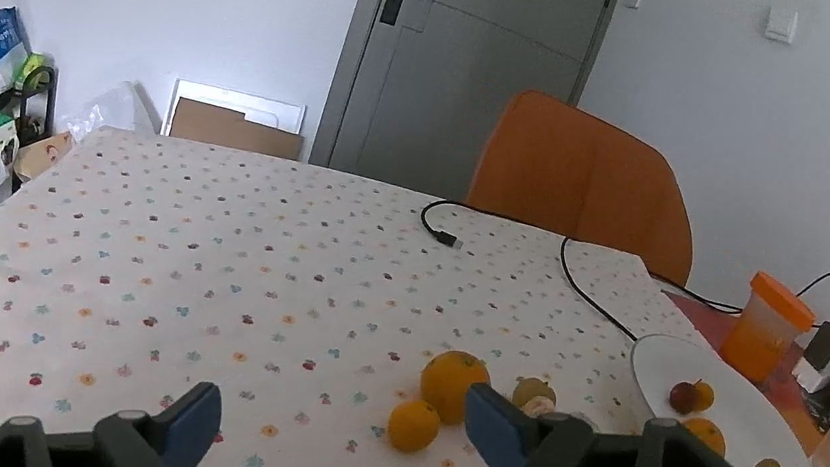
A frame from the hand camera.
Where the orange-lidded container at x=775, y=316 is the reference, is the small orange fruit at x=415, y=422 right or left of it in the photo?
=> left
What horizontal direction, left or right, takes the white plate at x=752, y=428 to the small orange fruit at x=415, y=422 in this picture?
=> left
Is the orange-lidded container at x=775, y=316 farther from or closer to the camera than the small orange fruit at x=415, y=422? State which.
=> farther
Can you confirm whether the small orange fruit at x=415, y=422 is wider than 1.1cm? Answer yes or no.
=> yes
